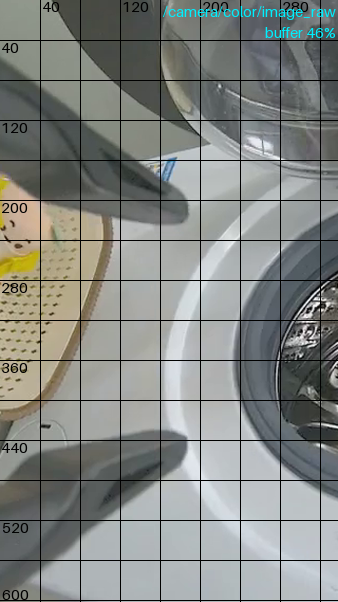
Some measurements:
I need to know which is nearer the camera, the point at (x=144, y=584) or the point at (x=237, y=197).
the point at (x=144, y=584)
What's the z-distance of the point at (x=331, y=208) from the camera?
0.610 meters
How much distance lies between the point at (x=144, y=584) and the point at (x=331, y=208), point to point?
0.452 meters
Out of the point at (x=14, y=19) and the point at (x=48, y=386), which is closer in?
the point at (x=48, y=386)
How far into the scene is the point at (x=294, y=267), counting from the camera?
0.601 meters
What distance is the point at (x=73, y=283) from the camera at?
0.642 meters
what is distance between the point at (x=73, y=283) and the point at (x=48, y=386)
0.136 meters
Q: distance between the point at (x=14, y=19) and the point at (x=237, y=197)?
0.411 meters
